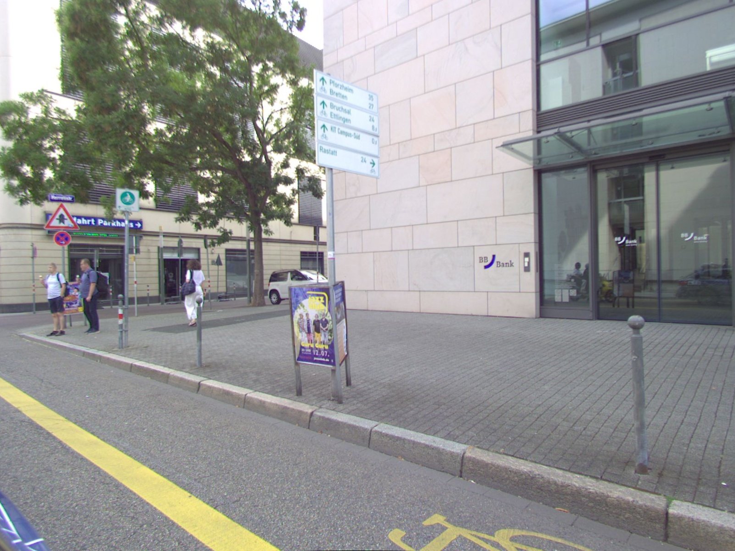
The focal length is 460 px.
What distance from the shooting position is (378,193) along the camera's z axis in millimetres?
13356

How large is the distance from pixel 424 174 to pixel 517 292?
12.8 feet

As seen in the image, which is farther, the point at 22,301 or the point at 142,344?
the point at 22,301

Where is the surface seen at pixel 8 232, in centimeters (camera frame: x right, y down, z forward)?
(-1766, -205, 2229)

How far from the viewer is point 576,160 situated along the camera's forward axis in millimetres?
9845

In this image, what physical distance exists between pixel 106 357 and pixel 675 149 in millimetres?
11380

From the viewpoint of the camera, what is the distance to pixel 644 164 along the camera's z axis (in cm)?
942

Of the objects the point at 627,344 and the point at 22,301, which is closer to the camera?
the point at 627,344

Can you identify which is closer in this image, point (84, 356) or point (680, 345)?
point (680, 345)

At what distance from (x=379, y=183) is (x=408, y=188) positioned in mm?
1090

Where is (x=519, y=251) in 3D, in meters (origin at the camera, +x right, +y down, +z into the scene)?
(3.53, -0.55, 10.70)

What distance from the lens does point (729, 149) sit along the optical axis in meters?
8.55

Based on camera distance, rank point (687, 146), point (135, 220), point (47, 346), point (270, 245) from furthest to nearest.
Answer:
point (270, 245) → point (135, 220) → point (47, 346) → point (687, 146)

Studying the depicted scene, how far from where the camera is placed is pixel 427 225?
1231cm

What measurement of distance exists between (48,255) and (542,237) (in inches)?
945

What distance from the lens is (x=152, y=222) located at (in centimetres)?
2788

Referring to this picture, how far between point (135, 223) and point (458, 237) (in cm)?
2202

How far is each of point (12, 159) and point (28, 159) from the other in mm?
1206

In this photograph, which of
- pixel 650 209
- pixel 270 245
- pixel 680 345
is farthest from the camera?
pixel 270 245

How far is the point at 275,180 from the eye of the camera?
20.3m

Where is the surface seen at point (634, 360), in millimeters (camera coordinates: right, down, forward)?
(3520, 1089, 6111)

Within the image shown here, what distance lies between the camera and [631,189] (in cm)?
1740

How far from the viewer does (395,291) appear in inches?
512
